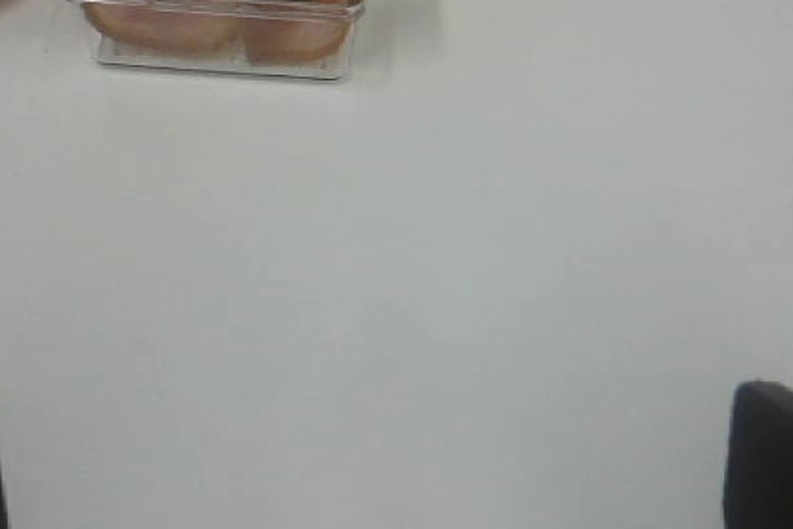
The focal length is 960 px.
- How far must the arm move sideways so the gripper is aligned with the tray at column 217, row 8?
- Left by 51 mm.
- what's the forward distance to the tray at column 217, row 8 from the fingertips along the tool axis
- 325 mm.
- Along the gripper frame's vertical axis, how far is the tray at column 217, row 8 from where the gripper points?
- Up by 6 mm.
